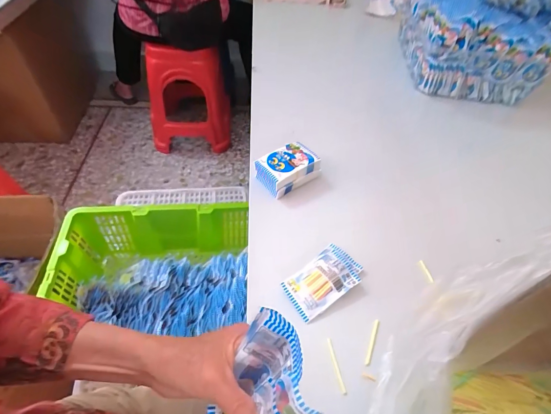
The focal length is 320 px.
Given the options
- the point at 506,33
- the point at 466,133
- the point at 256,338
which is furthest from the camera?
the point at 466,133

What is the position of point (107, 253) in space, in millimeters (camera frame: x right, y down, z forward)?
(-455, 125, 865)

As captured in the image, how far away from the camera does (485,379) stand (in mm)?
376

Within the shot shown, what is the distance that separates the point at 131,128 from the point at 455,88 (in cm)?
142.6

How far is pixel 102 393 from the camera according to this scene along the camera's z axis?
0.463m

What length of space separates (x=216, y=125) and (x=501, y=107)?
1.053m

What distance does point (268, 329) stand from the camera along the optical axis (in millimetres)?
268

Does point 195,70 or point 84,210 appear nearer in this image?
point 84,210

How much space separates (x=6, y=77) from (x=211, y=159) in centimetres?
82.1

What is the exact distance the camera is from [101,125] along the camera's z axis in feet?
5.438

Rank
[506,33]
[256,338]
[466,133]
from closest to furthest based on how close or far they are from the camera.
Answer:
1. [256,338]
2. [506,33]
3. [466,133]

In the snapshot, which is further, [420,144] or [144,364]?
[420,144]

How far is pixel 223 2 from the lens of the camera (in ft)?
3.858

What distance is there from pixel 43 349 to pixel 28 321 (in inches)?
1.18

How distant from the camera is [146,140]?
157.0cm

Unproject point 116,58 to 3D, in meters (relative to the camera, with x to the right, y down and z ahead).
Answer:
(-0.821, -0.760, 1.647)

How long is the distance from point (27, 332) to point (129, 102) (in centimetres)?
158.0

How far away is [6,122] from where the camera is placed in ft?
4.457

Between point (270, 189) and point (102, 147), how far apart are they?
1.246m

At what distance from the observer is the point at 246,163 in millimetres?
1553

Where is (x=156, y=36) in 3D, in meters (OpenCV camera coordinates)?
(-0.413, -0.589, 1.107)

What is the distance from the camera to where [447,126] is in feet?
3.041

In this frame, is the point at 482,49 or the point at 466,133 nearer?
the point at 482,49
